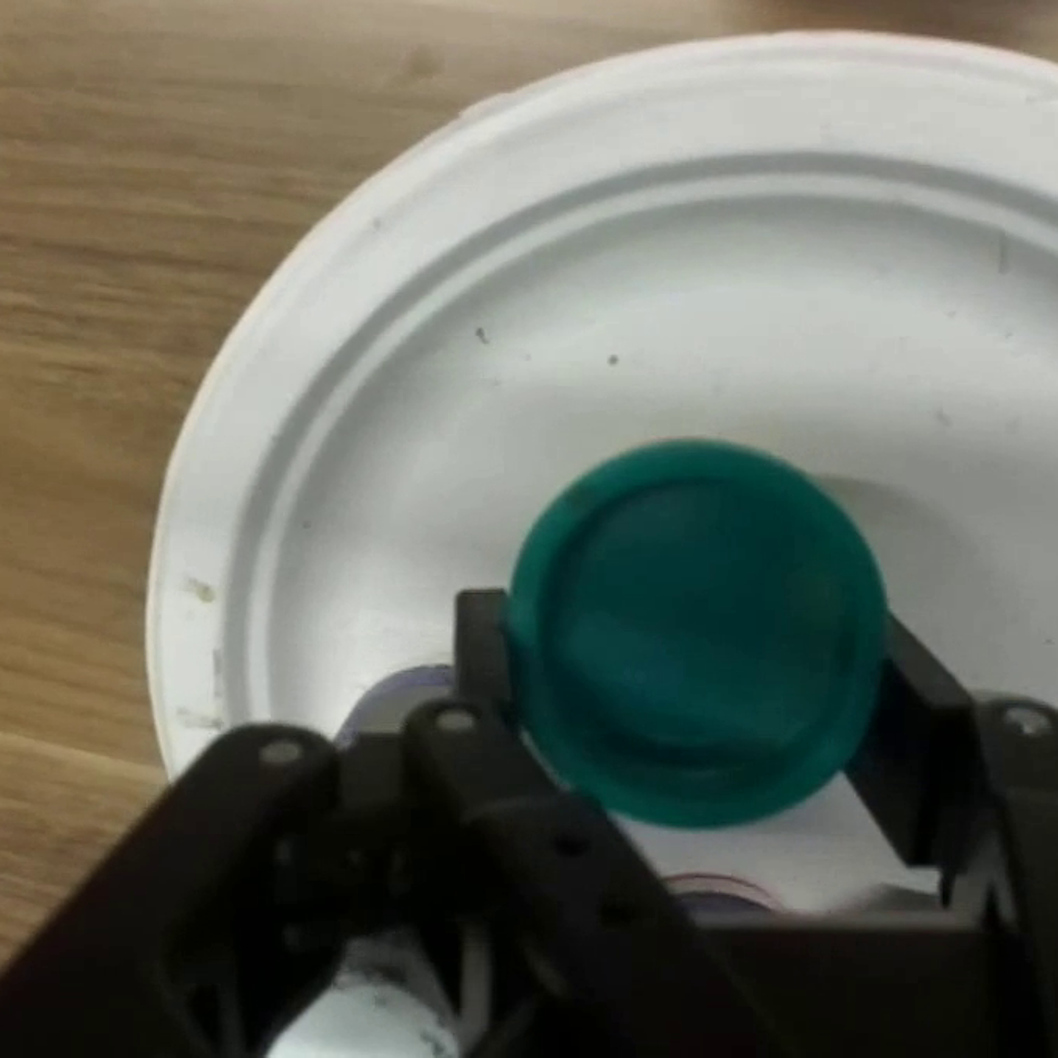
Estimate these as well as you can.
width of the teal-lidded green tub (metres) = 0.049
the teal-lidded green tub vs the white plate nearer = teal-lidded green tub
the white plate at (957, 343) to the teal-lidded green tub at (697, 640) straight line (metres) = 0.069
